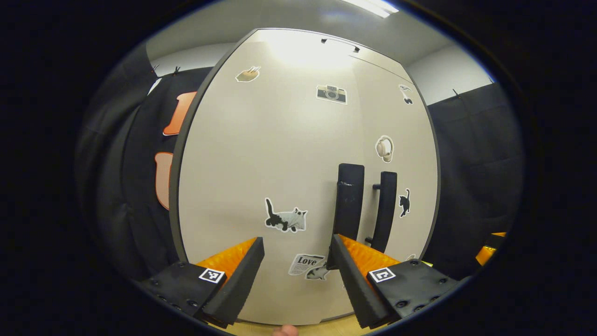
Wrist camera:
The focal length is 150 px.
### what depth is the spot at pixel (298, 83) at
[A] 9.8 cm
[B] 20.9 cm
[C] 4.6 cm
[B]

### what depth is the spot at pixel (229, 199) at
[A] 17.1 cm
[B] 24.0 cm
[A]

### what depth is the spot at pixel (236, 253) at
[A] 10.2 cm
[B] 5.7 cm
[A]

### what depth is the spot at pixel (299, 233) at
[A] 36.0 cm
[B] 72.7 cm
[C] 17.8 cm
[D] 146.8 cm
[C]

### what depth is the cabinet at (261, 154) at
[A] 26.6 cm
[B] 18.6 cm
[B]

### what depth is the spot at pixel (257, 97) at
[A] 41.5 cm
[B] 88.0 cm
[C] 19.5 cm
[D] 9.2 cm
[C]

